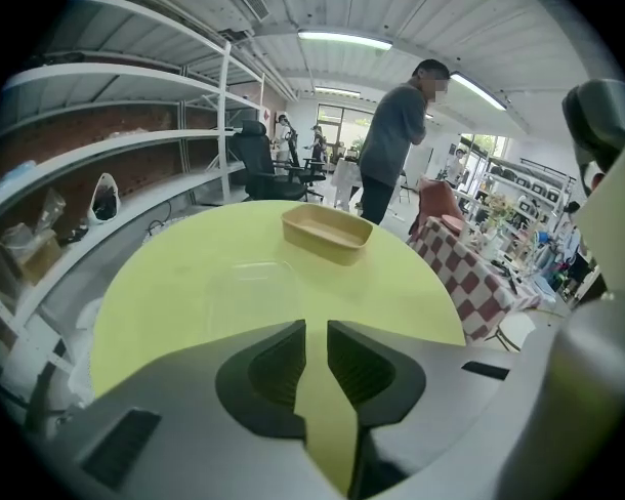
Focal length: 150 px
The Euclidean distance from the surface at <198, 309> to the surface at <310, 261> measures 0.186 m.
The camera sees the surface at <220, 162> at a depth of 1.407 m.
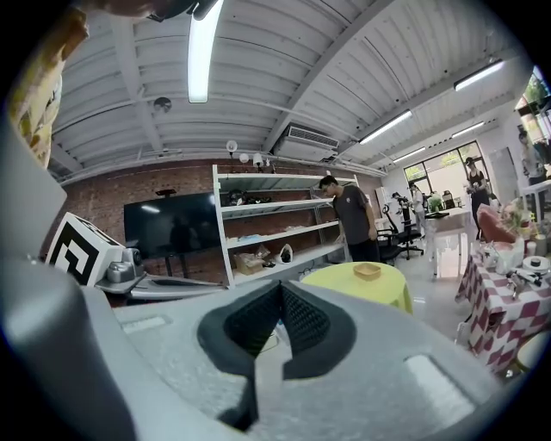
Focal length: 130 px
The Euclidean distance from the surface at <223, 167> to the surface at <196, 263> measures 1.694 m.
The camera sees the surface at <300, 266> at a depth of 2.479 m.
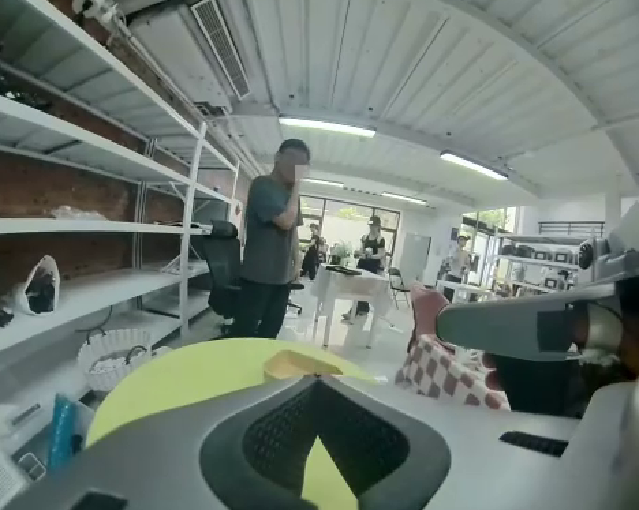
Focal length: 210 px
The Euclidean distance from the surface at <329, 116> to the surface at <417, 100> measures 1.166 m.
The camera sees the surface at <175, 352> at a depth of 0.427 m.
